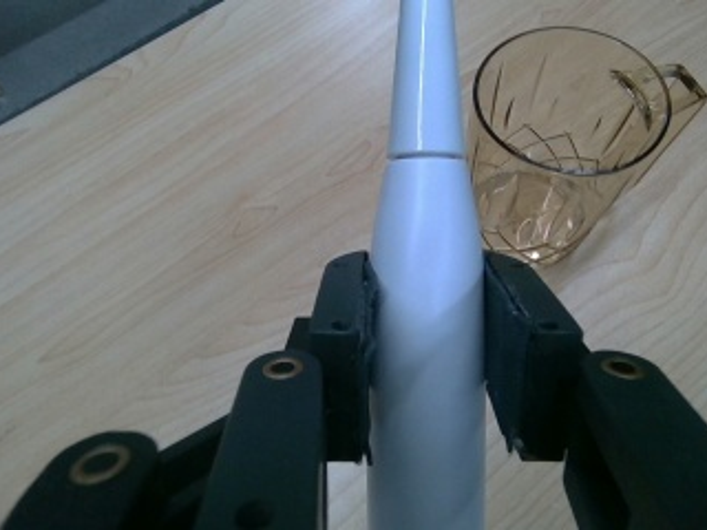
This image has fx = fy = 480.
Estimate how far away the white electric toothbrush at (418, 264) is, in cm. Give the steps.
Physical size ~ 2.1 cm
Opposite edges: (374, 264), (480, 264)
Size in pixels = 480 - 374 = 106 px
Depth = focal length * physical size / size in pixels = 480 * 2.1 / 106 = 9.5 cm
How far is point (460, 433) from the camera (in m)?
0.092
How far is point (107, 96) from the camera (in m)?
0.343
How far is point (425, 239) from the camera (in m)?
0.091
